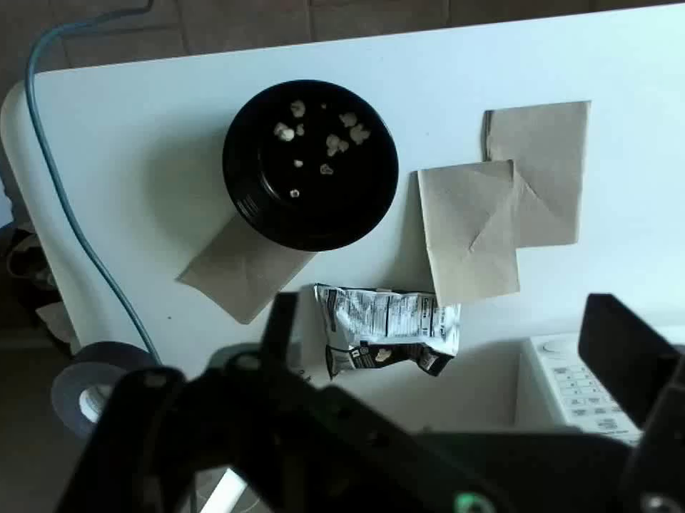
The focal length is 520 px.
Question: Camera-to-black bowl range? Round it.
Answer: 23 in

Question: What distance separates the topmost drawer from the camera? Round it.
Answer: I can't spot any topmost drawer.

